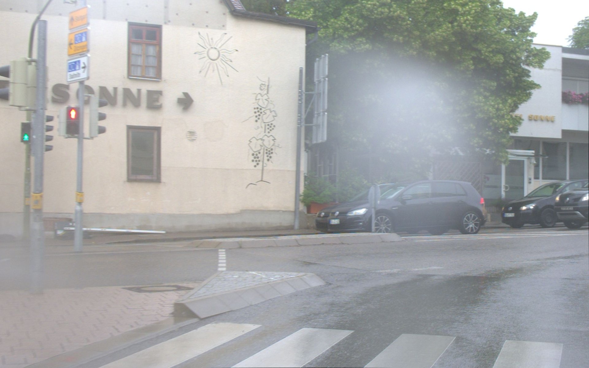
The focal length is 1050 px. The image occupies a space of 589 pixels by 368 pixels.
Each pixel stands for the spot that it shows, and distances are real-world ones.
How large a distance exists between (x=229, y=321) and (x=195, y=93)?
21.9m

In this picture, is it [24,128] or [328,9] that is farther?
[328,9]

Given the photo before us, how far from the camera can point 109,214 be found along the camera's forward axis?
30514 millimetres

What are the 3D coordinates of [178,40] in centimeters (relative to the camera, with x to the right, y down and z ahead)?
(-342, -418, 3165)

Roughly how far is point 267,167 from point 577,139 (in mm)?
19753

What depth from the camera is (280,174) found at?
3287cm

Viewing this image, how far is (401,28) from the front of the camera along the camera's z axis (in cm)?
3443

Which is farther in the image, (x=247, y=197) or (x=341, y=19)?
(x=341, y=19)

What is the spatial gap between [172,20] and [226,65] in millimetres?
2135

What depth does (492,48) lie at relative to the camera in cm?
3559

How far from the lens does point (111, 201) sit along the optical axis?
30547 mm

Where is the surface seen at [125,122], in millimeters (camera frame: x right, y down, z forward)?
(-4910, -1673, 30815)

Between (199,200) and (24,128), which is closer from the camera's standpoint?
(24,128)

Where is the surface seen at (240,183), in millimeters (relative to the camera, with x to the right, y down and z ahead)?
(-1589, 109, 32287)

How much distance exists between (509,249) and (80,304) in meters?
11.1

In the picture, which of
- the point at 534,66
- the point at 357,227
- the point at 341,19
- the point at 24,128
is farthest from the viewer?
the point at 534,66

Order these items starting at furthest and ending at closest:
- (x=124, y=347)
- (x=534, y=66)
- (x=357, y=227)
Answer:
(x=534, y=66)
(x=357, y=227)
(x=124, y=347)

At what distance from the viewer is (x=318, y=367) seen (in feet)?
26.2

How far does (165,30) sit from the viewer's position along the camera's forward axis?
1241 inches

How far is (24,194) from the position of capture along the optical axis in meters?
29.6

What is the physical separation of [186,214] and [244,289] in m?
19.7

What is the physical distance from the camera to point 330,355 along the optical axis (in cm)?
861

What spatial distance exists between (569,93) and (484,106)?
36.9ft
